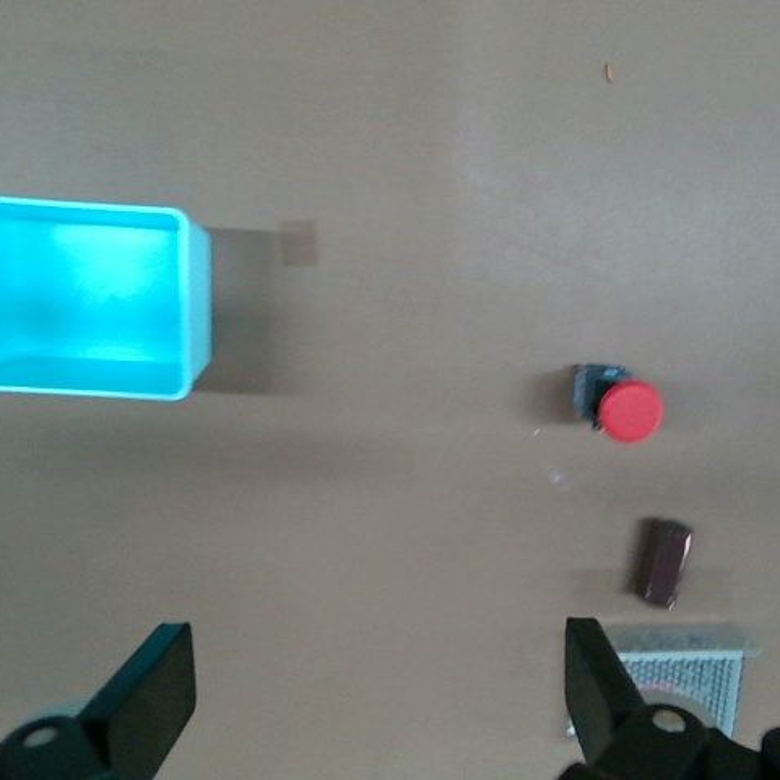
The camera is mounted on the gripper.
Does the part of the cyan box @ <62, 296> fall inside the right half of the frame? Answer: no
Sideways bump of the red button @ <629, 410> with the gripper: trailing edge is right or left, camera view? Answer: left
